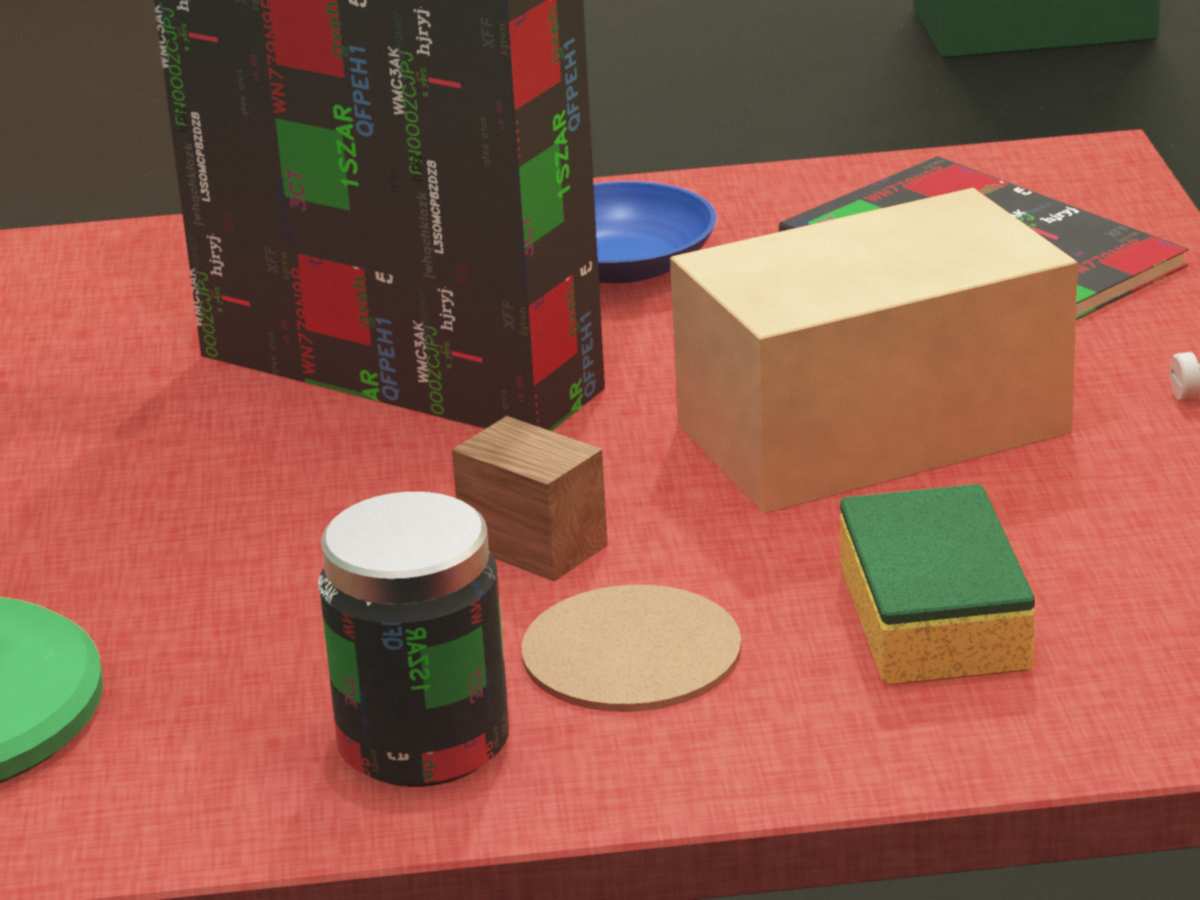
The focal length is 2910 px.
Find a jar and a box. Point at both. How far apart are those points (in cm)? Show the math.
Jar: pixel (414, 639), depth: about 110.2 cm
Box: pixel (873, 347), depth: about 129.7 cm
Difference in the image plane: about 22.5 cm
Depth difference = 129.7 - 110.2 = 19.5 cm
Total distance = sqrt(difference in the image plane^2 + depth difference^2) = sqrt(22.5^2 + 19.5^2) = 29.8 cm
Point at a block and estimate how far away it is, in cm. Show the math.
Location: (534, 495)
Opposite edges: (496, 422), (583, 560)
Size in pixels = sqrt((583 - 496)^2 + (560 - 422)^2) = 163 px
Actual size: about 7.3 cm
Distance from the camera = focal length * actual size / size in pixels = 2910 * 7.3 / 163 = 130.3 cm
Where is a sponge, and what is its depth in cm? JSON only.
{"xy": [936, 584], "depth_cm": 118.6}
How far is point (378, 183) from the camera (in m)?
1.364
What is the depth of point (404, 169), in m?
1.352
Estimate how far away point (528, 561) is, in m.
1.277
